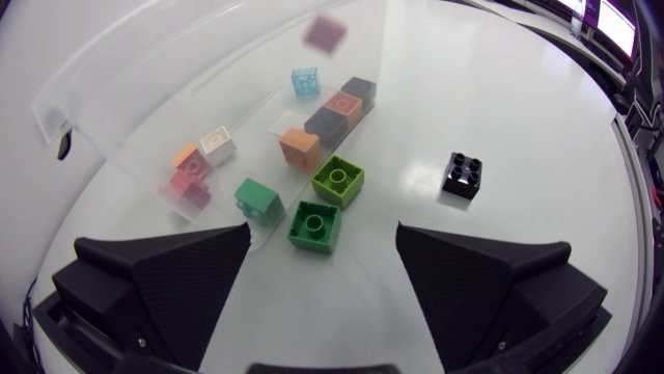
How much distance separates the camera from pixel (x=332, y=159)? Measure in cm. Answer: 20.2 centimeters.
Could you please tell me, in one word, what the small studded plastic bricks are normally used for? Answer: Building
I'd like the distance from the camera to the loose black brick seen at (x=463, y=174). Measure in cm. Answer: 17.6 centimeters.
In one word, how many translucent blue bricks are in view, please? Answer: One
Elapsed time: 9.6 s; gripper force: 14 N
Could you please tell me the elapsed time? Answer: The elapsed time is 9.6 s.
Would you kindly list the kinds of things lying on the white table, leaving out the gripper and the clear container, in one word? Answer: Bricks
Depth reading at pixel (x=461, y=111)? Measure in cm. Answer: 24.8 centimeters.
